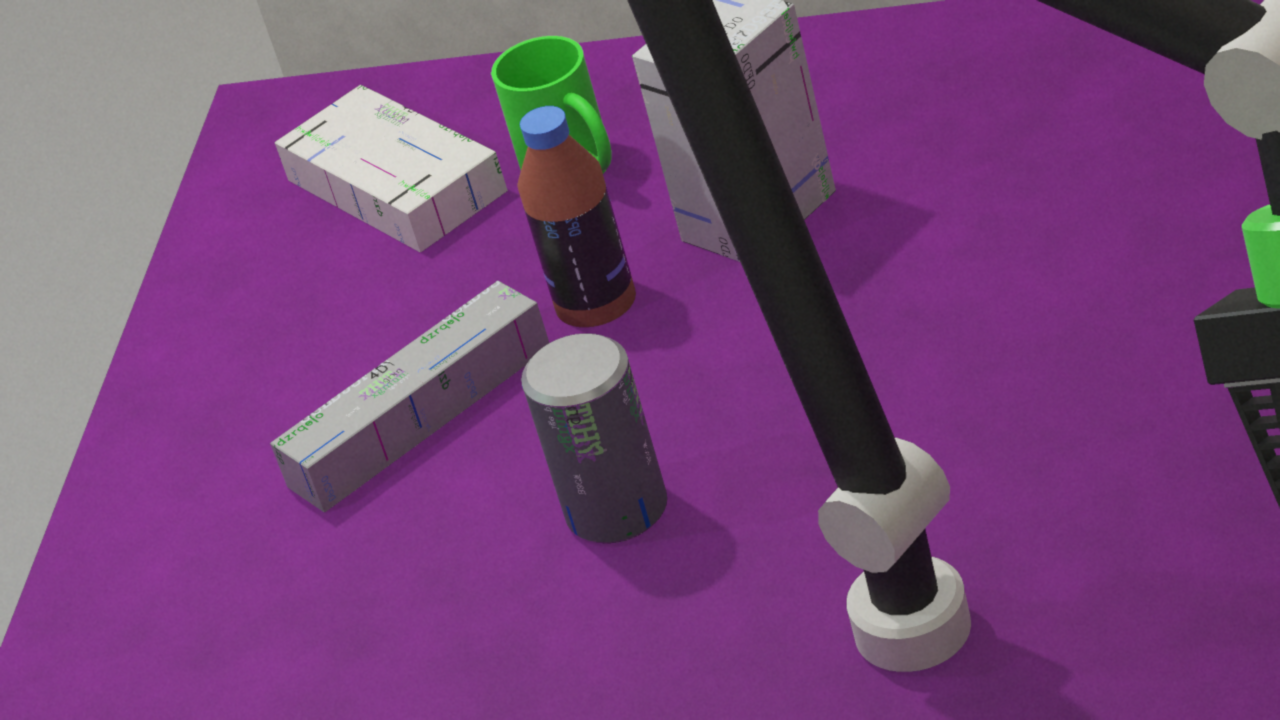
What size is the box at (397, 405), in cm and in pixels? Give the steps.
True size ≈ 20.5 cm
Opposite edges: (287, 484), (537, 306)
Apparent size = √((537 - 287)² + (484 - 306)²) = 307 px
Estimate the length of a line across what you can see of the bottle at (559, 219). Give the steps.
True size ≈ 5.6 cm
Opposite edges: (530, 228), (611, 204)
Apparent size = √((611 - 530)² + (228 - 204)²) = 84 px
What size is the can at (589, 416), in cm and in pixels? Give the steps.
True size ≈ 13.4 cm
Opposite edges: (564, 337), (628, 539)
Apparent size = √((628 - 564)² + (539 - 337)²) = 212 px
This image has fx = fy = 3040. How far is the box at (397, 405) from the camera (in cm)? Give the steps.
Depth = focal length × true size / apparent size = 3040 × 20.5 / 307 = 203.0 cm
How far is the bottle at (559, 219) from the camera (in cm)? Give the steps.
Depth = focal length × true size / apparent size = 3040 × 5.6 / 84 = 202.7 cm
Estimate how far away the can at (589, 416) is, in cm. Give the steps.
Depth = focal length × true size / apparent size = 3040 × 13.4 / 212 = 192.2 cm
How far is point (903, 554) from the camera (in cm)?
170.9
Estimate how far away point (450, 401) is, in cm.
201.3
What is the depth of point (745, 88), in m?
1.567
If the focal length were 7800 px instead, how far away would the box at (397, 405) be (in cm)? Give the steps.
Depth = focal length × true size / apparent size = 7800 × 20.5 / 307 = 520.8 cm
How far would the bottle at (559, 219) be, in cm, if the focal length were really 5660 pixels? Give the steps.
Depth = focal length × true size / apparent size = 5660 × 5.6 / 84 = 377.3 cm
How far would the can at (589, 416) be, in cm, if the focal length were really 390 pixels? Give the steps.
Depth = focal length × true size / apparent size = 390 × 13.4 / 212 = 24.7 cm
